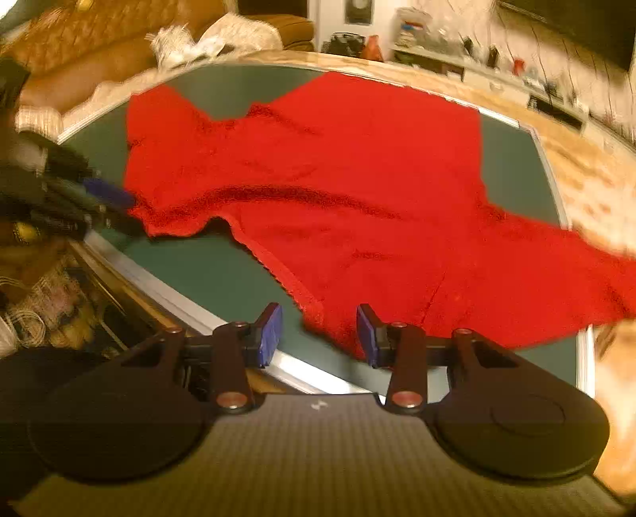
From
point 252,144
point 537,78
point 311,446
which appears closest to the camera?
point 311,446

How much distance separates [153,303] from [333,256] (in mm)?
139

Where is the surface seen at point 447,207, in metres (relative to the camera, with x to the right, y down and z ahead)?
(0.120, -0.036, 0.262)

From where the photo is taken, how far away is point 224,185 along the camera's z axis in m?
0.270

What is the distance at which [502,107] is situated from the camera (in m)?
0.604

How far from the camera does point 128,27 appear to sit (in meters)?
1.034

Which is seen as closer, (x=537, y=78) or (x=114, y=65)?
(x=114, y=65)

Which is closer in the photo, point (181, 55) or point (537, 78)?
point (181, 55)

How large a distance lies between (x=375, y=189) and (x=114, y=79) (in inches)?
62.49

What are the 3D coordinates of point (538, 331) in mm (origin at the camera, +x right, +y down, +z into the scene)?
(165, 66, 172)

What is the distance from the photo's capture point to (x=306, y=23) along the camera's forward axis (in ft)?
4.591

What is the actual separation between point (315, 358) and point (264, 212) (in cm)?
13.3

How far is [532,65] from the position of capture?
140.6 centimetres

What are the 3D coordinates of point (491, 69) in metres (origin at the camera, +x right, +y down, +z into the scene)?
(1.167, -1.209, 1.513)

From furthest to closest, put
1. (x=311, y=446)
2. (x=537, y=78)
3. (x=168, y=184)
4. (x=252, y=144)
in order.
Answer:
(x=537, y=78), (x=252, y=144), (x=168, y=184), (x=311, y=446)

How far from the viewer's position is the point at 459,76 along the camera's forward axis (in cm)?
158.7

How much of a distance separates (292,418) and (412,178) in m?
0.284

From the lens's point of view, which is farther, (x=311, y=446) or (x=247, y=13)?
(x=247, y=13)

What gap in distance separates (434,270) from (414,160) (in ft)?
0.546

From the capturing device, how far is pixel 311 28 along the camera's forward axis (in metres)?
1.459

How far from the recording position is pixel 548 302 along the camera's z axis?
0.190 metres

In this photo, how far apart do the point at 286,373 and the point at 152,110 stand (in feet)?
1.676

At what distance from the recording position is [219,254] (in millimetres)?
219
